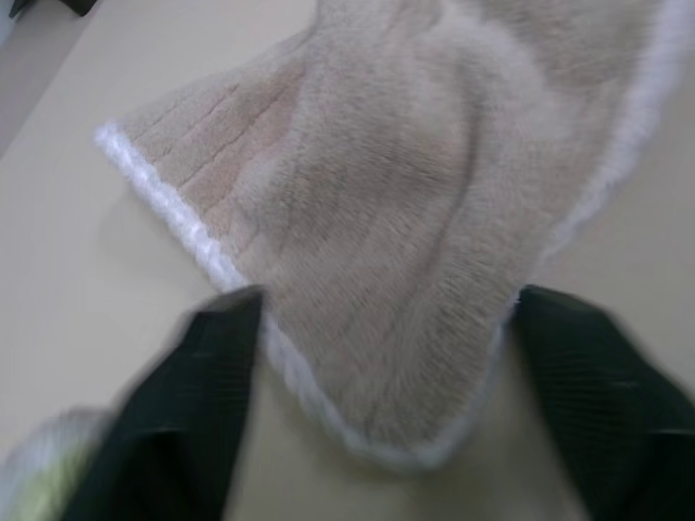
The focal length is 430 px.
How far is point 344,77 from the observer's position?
0.366 feet

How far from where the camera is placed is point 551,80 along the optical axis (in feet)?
0.32

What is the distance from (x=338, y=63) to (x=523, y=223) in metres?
0.07

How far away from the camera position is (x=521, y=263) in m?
0.09

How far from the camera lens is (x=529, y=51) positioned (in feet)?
0.33

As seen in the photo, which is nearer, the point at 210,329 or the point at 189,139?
the point at 210,329

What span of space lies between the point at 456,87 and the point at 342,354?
6.8cm

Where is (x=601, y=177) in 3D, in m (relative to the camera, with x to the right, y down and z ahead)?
(0.053, -0.018, 0.088)

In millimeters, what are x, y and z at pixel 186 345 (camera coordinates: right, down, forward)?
(-28, 15, 74)

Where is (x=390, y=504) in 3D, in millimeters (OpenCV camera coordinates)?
(9, 49, 85)

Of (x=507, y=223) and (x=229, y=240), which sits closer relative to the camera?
(x=507, y=223)

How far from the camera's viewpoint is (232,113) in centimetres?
13.3

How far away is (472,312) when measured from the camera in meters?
0.09

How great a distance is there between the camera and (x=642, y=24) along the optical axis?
0.09 metres

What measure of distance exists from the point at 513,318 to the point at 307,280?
48 mm

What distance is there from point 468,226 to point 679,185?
4.2 centimetres

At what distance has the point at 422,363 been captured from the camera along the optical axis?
0.281ft

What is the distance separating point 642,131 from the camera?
0.290 feet

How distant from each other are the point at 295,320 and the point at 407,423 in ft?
0.12

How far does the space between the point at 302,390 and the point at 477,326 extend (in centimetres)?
4.1
